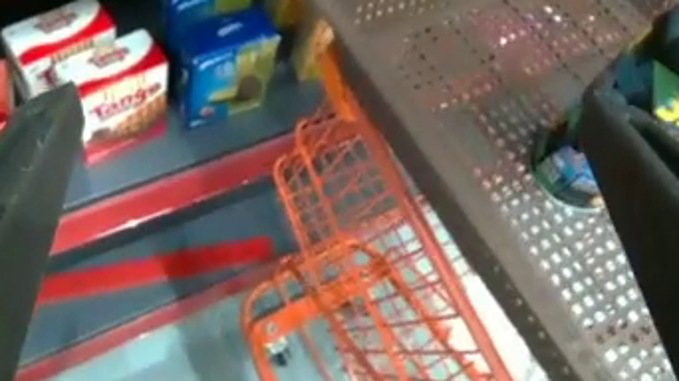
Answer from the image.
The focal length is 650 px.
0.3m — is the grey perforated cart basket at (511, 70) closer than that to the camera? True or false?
False

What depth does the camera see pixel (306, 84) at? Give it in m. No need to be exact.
0.76m

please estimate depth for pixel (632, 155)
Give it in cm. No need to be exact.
11cm

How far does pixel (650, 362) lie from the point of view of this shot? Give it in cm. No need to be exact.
43cm

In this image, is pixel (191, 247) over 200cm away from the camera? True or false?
False

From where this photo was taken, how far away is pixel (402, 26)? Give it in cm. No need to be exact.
48cm

